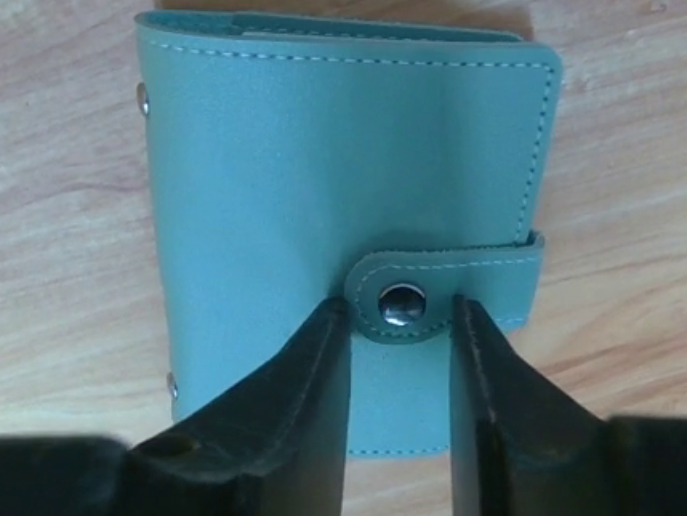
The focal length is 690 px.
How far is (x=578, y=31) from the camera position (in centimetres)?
13.2

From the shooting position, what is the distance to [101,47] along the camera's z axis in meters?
0.138

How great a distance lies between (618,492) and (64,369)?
6.63 inches

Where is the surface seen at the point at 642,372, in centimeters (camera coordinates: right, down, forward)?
(8.0, 3.0, 17.8)

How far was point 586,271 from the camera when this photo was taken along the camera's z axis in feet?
0.531

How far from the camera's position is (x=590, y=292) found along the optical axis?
16.5cm

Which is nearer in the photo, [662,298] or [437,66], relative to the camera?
[437,66]

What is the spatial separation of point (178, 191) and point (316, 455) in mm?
65

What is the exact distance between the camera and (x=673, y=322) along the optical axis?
0.553ft

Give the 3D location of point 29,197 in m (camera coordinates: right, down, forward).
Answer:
(-0.069, -0.013, 0.157)

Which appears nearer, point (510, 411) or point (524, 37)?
point (510, 411)

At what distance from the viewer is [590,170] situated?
0.485ft

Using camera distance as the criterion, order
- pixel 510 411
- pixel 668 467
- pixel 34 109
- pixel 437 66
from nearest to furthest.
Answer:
pixel 668 467, pixel 510 411, pixel 437 66, pixel 34 109

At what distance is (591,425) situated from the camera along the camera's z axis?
80 millimetres

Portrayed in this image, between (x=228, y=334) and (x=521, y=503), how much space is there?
0.110 meters

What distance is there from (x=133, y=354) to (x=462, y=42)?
0.369ft

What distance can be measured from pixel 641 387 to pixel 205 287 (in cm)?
11.7

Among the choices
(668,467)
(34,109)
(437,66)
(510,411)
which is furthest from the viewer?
(34,109)

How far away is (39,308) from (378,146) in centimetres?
9.7

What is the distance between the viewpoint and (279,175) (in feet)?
0.439

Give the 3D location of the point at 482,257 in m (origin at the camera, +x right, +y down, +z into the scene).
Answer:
(0.029, 0.000, 0.143)

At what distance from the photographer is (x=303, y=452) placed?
0.277 feet

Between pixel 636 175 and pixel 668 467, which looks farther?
pixel 636 175
